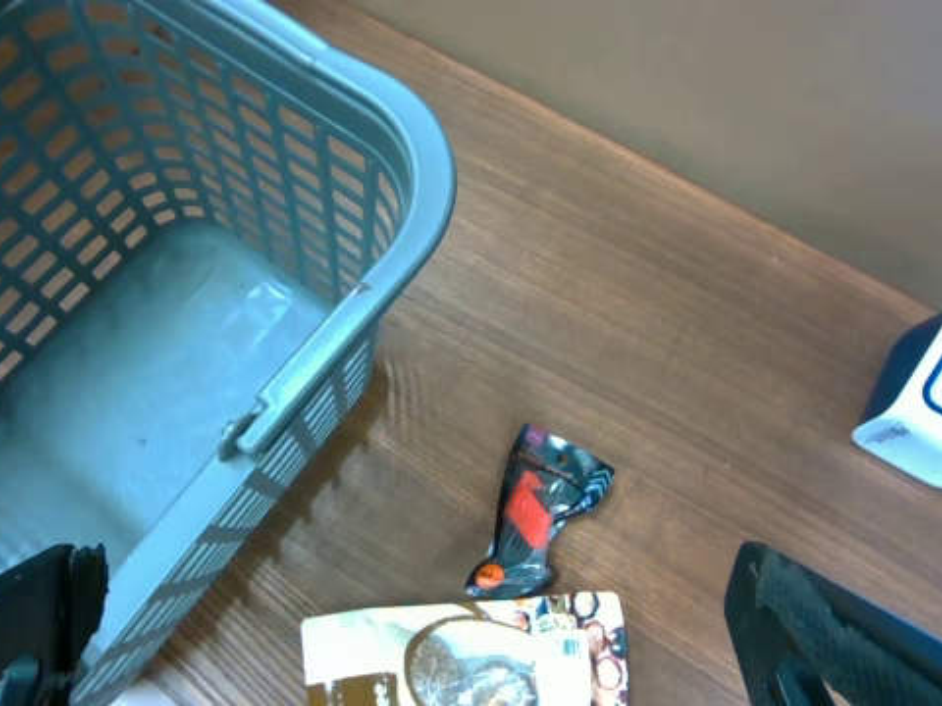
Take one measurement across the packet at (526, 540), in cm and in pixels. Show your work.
True size ~ 13.0 cm
Edges: (500, 596), (572, 444)
Apparent size = sqrt((572 - 500)**2 + (596 - 444)**2) = 168 px
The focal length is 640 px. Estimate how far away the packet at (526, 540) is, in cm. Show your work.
Depth = focal length * true size / apparent size = 640 * 13.0 / 168 = 49.5 cm
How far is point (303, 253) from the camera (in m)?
0.501
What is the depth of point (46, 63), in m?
0.399
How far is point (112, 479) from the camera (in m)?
0.506
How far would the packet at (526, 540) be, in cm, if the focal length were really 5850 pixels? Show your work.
Depth = focal length * true size / apparent size = 5850 * 13.0 / 168 = 452.7 cm
